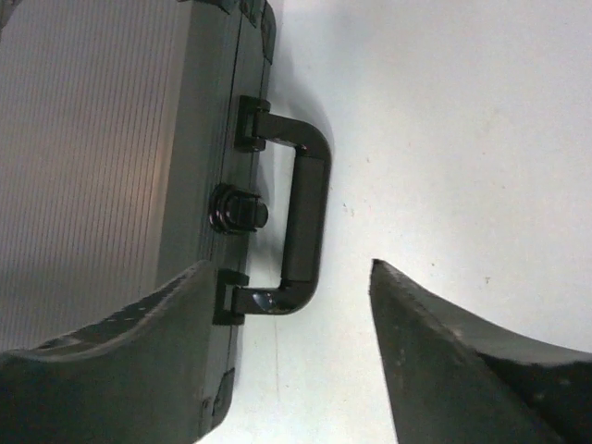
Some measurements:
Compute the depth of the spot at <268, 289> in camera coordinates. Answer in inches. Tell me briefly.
About 11.1 in.
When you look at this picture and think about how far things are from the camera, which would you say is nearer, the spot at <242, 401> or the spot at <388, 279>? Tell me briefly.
Going with the spot at <388, 279>.
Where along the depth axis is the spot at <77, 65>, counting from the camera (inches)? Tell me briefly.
I'd say 10.7 in.
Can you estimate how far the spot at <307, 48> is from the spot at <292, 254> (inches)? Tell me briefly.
About 6.5 in apart.
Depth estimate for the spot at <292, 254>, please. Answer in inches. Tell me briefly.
Close to 11.1 in.
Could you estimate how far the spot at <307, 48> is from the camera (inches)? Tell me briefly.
The spot at <307, 48> sits about 12.4 in away.
